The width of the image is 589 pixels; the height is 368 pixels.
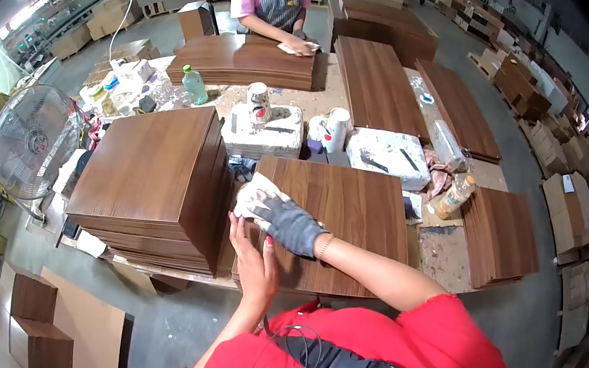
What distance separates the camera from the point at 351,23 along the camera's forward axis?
183.7cm

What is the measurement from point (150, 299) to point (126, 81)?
4.856 ft

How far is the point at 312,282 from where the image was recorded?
0.433 metres

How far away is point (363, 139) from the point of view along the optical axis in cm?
78.1

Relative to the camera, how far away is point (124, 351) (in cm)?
102.3

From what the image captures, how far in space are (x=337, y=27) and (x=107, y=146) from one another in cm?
213.3

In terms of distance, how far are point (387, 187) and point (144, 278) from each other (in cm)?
161.0

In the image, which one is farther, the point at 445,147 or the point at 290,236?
the point at 445,147

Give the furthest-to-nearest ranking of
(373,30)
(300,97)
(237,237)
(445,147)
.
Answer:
(373,30) > (300,97) > (445,147) > (237,237)

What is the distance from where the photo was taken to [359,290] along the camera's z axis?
42.1 centimetres

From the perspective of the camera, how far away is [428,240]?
70.6 centimetres

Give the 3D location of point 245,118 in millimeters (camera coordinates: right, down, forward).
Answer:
(-168, -233, 807)

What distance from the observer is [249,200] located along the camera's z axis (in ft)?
1.710

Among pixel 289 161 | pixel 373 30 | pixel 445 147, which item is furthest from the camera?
pixel 373 30

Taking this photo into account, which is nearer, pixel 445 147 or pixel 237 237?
pixel 237 237

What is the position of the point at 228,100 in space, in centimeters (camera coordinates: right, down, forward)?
(-29.5, -39.1, 102.1)

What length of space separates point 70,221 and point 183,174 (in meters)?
0.721

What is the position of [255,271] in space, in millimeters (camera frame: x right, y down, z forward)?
(-64, 147, 377)

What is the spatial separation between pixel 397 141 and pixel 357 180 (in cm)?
34.4

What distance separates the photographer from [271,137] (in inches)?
30.60

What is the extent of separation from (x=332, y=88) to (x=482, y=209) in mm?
844

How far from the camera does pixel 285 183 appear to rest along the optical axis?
0.568m
